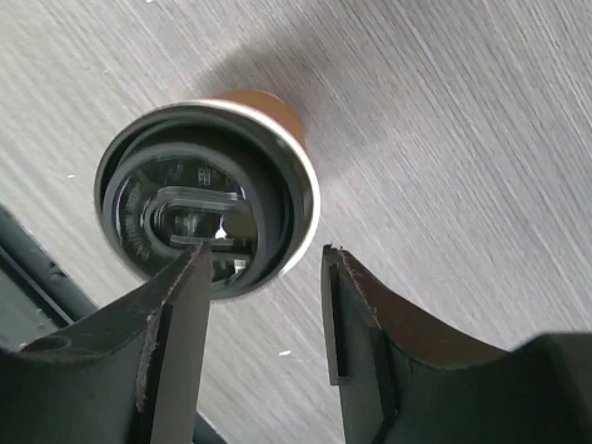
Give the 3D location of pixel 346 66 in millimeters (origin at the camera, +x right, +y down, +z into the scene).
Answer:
(28, -86, 270)

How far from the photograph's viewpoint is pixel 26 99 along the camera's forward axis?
0.954 ft

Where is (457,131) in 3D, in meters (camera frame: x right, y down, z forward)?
(0.092, -0.052, 0.282)

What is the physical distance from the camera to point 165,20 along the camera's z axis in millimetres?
265

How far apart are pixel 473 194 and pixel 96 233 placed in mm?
246

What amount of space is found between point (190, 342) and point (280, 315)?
24.0 cm

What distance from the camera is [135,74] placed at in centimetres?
27.9

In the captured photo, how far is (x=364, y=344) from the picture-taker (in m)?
0.09

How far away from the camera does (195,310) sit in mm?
117

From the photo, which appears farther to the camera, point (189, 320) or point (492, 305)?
point (492, 305)

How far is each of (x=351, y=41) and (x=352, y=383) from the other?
0.682 ft

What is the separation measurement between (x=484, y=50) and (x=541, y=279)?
0.15 m

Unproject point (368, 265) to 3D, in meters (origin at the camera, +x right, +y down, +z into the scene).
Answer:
(0.047, 0.028, 0.326)

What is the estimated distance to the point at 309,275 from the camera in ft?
1.09

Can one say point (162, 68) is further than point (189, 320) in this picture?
Yes

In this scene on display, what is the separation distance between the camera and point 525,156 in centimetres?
28.6

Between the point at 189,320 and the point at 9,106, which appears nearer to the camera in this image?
the point at 189,320

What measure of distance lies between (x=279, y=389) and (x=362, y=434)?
304 mm

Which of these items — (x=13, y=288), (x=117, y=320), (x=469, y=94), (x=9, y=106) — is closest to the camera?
(x=117, y=320)

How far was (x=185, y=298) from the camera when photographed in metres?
0.10

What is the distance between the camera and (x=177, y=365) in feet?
0.32

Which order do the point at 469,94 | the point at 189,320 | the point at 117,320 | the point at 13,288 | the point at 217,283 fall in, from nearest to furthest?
the point at 117,320
the point at 189,320
the point at 217,283
the point at 469,94
the point at 13,288

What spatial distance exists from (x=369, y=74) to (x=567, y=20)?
0.10 metres
